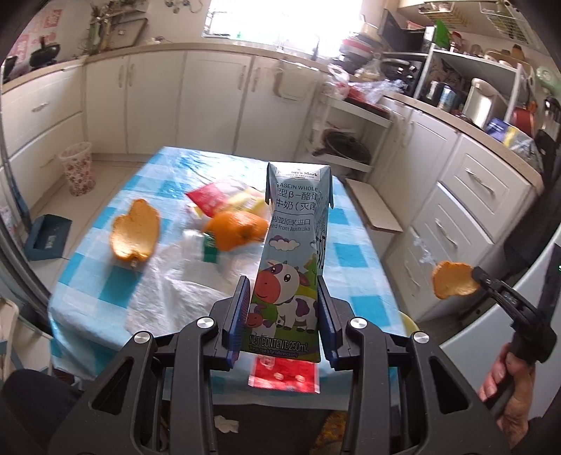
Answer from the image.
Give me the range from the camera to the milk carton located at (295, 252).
about 11.4 centimetres

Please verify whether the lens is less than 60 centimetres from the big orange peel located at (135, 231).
yes

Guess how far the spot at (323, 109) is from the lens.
about 91.8 centimetres

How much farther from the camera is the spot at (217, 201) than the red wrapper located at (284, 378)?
about 14.5 centimetres

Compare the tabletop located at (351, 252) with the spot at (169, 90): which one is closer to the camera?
the tabletop located at (351, 252)

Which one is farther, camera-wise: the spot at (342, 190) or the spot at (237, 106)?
the spot at (237, 106)

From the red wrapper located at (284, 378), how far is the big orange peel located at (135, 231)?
about 27.7 centimetres

